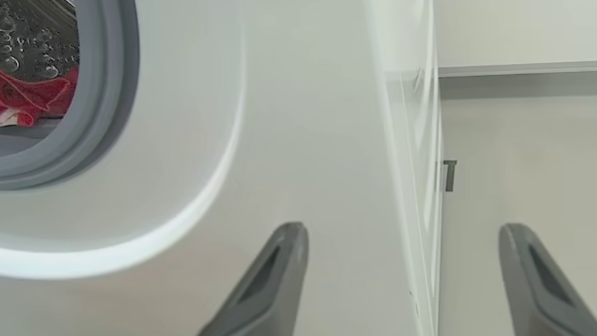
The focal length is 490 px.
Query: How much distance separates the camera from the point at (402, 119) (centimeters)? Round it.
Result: About 29 centimeters.
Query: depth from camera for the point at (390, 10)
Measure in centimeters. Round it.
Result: About 25 centimeters.
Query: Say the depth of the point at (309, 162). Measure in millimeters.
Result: About 282 millimeters.
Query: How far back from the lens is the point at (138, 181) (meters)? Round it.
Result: About 0.35 meters.
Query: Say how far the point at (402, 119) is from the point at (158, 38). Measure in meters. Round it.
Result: About 0.14 meters.
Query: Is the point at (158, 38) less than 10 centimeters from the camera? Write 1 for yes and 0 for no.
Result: 0
